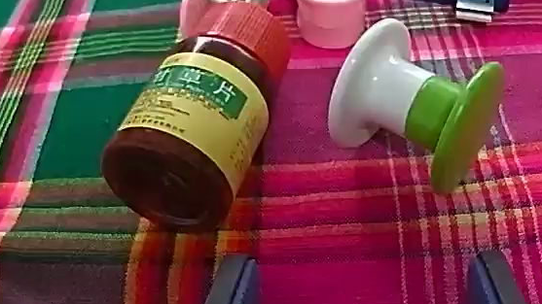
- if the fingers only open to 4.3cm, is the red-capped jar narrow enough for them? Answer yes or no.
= yes
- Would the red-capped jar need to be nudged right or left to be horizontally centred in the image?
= right
